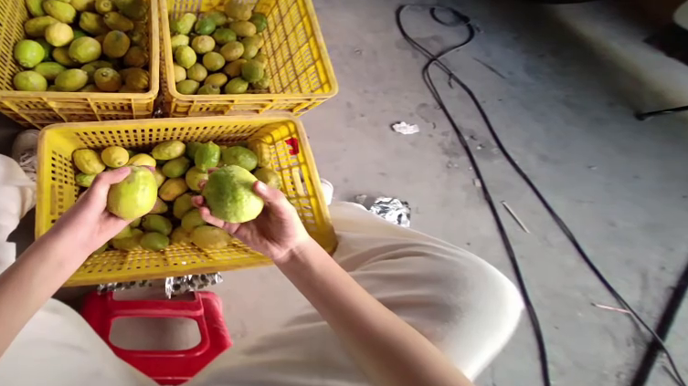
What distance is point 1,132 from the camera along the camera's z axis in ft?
1.353

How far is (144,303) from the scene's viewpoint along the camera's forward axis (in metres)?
0.546

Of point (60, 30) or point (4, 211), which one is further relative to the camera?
point (60, 30)

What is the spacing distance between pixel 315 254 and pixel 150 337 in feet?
1.870

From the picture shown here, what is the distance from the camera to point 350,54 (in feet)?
3.330

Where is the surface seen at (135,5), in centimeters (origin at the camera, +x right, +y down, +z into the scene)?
(-39.1, -54.9, 44.3)

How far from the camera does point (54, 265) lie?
189mm

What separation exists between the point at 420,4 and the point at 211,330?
1525 mm

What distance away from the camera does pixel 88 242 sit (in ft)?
0.699

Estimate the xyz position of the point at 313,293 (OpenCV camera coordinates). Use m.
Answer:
(-0.031, 0.131, 0.335)

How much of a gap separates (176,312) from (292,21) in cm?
90.3

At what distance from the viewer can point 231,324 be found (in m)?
0.690

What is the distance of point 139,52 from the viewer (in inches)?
19.71

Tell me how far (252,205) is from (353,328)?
0.564 ft

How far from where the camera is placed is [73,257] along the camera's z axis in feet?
0.664

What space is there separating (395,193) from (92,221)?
875 millimetres

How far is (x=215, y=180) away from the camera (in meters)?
0.273

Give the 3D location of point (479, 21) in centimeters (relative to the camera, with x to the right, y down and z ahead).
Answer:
(46.5, -84.3, 135.0)

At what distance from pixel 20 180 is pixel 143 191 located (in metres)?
0.392
